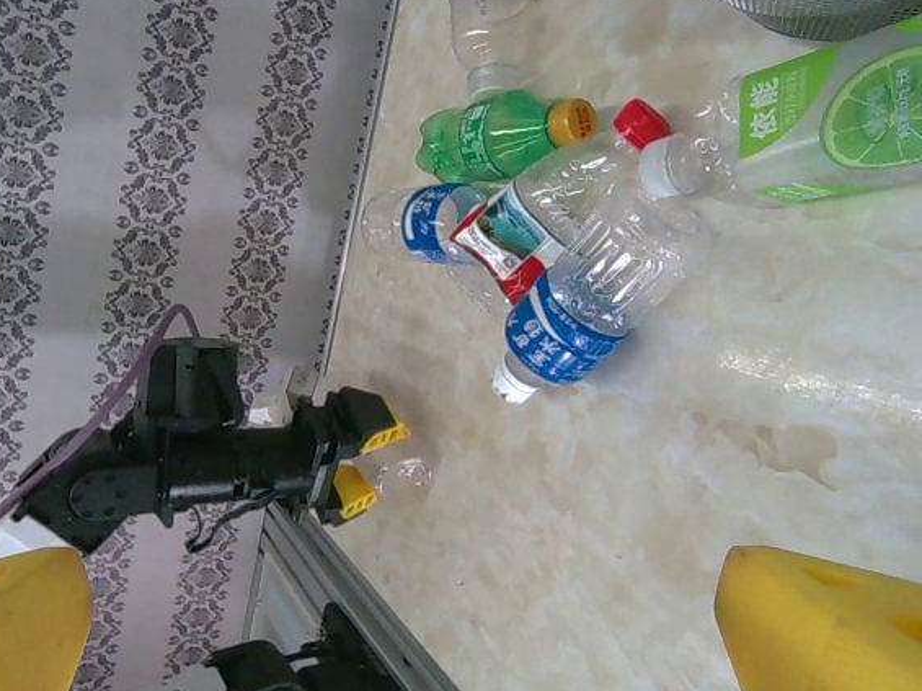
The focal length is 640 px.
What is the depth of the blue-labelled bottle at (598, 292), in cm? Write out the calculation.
Actual size ≈ 6.0 cm
Edges: (559, 254), (632, 325)
Size in pixels = √((632 - 559)² + (325 - 254)²) = 102 px
Depth = focal length × actual size / size in pixels = 640 × 6.0 / 102 = 37.6 cm
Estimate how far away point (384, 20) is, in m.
0.791
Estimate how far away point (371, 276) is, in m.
0.693
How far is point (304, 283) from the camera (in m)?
0.825
